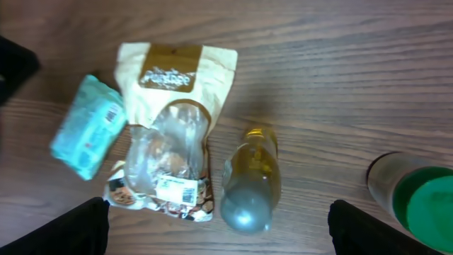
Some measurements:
Between the green-lidded jar seen at (409, 183) and the blue tissue pack seen at (93, 124), the end-of-arm tool is nearest to the green-lidded jar.
Relative to the end effector, the snack bag seen at (175, 78) falls on the left.
The remaining forward travel before the fingers are even with the snack bag seen at (175, 78) is 20 centimetres.
According to the wrist camera, the snack bag seen at (175, 78) sits relative to the claw's center line at 1 centimetre up.
